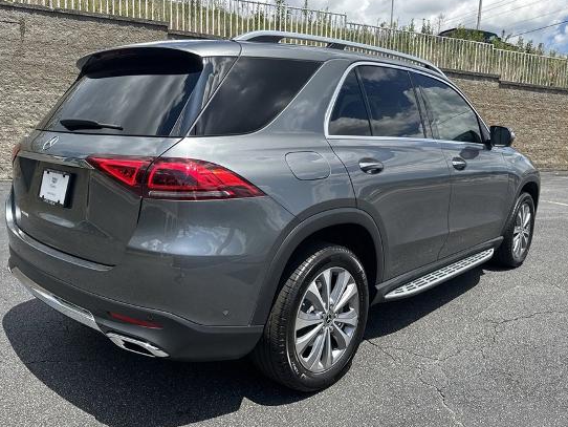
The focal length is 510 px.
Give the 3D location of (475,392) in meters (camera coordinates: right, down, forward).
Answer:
(1.03, 0.97, 2.74)

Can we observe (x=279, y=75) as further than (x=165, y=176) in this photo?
Yes

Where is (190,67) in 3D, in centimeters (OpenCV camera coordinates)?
(-44, -69, 238)

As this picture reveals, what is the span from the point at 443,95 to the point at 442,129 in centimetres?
35

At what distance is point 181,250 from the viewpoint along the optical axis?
2.08m

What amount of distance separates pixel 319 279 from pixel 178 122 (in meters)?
1.07

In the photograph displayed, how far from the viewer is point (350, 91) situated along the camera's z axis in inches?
117

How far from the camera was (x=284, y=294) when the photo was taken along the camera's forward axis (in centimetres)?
243

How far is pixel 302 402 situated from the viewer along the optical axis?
2613 millimetres

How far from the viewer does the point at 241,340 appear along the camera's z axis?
231 cm

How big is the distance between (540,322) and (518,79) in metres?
15.1

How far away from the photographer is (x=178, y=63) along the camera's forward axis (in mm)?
2425

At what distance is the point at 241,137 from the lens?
2.30 m

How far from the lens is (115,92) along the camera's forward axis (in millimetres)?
2558

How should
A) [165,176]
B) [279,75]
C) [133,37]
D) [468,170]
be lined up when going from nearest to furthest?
[165,176] → [279,75] → [468,170] → [133,37]

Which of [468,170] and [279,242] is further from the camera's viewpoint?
[468,170]

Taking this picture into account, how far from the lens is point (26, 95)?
409 inches

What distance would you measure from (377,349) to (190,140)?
6.09 ft

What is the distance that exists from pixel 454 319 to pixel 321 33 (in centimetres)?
1145

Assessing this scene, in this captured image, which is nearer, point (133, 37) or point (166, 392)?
point (166, 392)

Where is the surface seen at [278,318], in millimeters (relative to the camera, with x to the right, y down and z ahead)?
(-28, 498, 2409)

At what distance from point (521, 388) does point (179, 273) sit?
6.57ft

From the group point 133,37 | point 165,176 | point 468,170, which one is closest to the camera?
point 165,176
